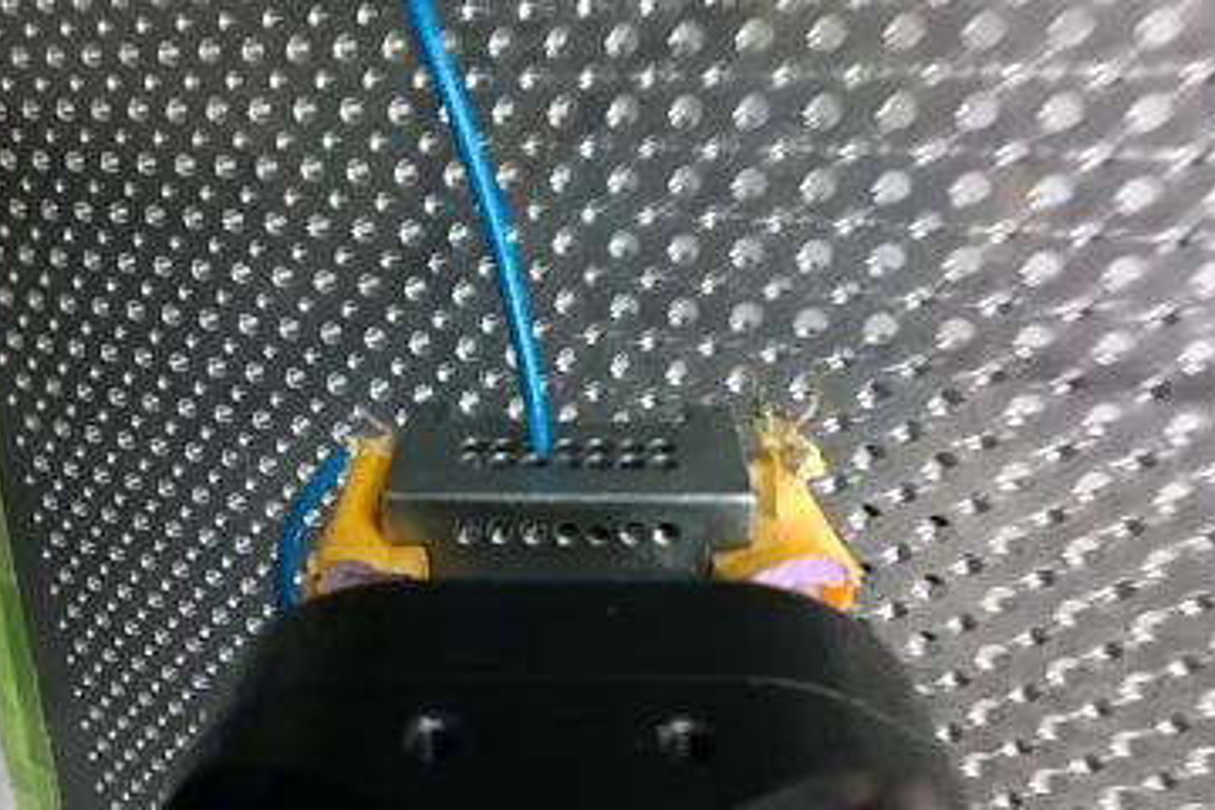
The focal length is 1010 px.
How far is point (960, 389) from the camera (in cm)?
30.7
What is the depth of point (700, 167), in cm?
32.0
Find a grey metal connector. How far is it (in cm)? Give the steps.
Pixel: (561, 507)
Opposite edges: (386, 491), (750, 491)
Apparent size = 750 - 386 = 364 px
Physical size: about 4.3 cm
Depth = focal length * physical size / apparent size = 1010 * 4.3 / 364 = 11.9 cm
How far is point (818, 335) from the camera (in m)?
0.32
